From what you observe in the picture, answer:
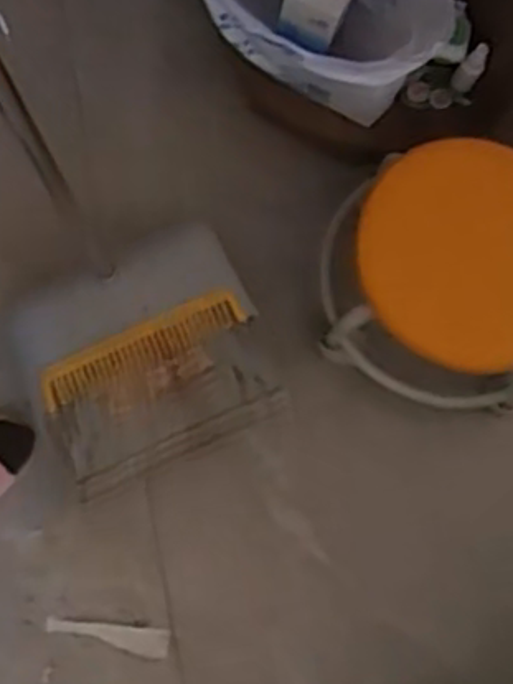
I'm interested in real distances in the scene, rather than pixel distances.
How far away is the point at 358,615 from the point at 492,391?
1.043 ft

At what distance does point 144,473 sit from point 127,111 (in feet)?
1.658

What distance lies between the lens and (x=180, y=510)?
125.2 cm

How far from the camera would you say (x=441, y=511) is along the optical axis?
1.426 metres

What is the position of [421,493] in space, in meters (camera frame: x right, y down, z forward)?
(0.211, 0.192, 1.409)

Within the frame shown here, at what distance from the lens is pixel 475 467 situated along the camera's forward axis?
4.818 feet

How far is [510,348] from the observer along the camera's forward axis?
3.700 ft

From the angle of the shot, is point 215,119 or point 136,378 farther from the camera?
point 215,119

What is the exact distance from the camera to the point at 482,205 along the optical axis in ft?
3.688

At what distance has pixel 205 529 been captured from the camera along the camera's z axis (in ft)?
4.126

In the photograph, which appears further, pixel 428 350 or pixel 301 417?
pixel 301 417

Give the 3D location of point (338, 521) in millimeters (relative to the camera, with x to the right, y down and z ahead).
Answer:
(98, 216, 1327)

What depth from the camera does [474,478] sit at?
1.466 meters

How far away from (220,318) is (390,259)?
217 millimetres

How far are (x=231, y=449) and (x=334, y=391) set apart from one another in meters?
0.161

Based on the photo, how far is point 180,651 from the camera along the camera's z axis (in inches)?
48.78

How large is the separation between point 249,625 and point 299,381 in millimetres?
291

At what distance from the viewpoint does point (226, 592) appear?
1253 mm

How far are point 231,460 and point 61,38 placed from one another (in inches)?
26.23

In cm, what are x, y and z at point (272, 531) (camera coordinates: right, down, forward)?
(1.6, 22.2, 128.3)

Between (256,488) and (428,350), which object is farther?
(256,488)
